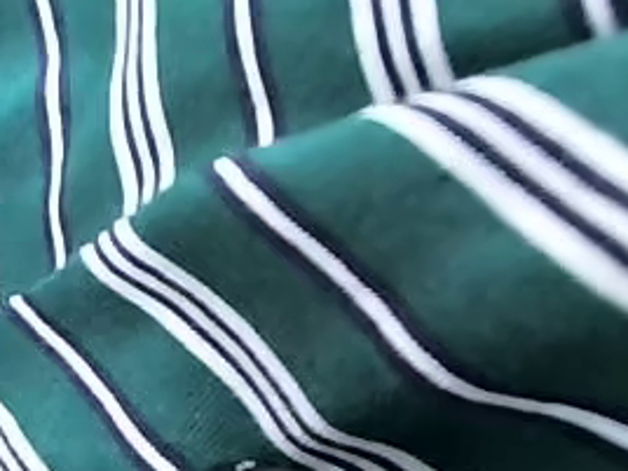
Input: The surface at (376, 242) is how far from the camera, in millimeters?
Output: Roughly 84 mm from the viewpoint.
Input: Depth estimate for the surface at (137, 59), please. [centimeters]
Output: Close to 10.9 cm.
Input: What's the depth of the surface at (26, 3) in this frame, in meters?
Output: Its depth is about 0.122 m.
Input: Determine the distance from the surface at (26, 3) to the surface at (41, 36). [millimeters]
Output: Approximately 6 mm.
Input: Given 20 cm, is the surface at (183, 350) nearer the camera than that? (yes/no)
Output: Yes
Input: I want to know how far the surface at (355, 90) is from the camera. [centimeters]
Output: The surface at (355, 90) sits about 9.6 cm away.
